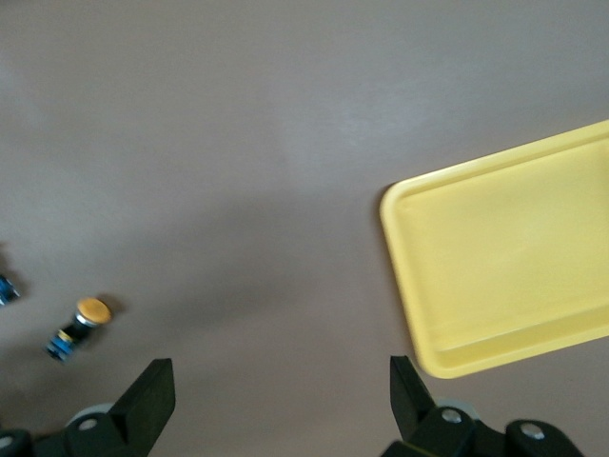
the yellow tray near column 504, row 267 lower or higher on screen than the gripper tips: Higher.
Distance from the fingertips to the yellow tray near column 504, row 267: 41.4 cm.
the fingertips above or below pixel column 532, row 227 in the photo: Below.
